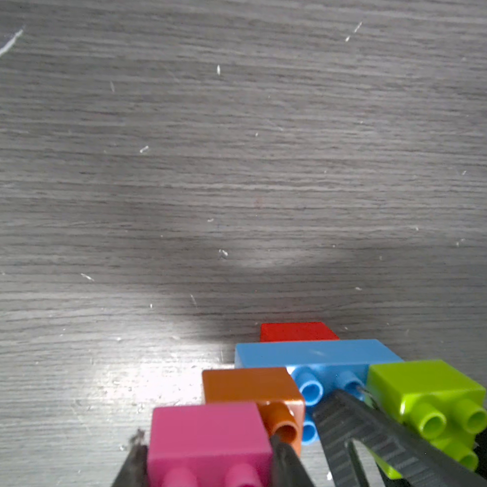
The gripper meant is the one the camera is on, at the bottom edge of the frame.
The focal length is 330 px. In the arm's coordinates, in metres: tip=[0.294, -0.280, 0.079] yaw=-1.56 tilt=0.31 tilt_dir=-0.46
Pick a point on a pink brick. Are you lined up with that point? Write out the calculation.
Pink brick: pixel (210, 486)
Spot straight below the gripper: (206, 465)
Gap right in the picture ≈ -0.001 m
Gap up in the picture ≈ 0.009 m (measured parallel to the ground, though from here the point appears below the landing spot)
Picture right, in the arm's axes = (cos(yaw), sin(yaw)) = (cos(-1.56), sin(-1.56)) = (0.011, -1.000)
Picture up, in the arm's axes = (-sin(yaw), cos(yaw)) = (1.000, 0.011)
Move = gap right * picture right + gap up * picture up = -0.001 * (0.011, -1.000) + 0.009 * (1.000, 0.011) = (0.009, 0.001) m
New position = tip + move = (0.294, -0.280) + (0.009, 0.001) = (0.303, -0.279) m
Length of the move = sqrt(0.009^2 + 0.001^2) = 0.009 m
Lined up (within 0.02 m)? 0.009 < 0.02, so yes
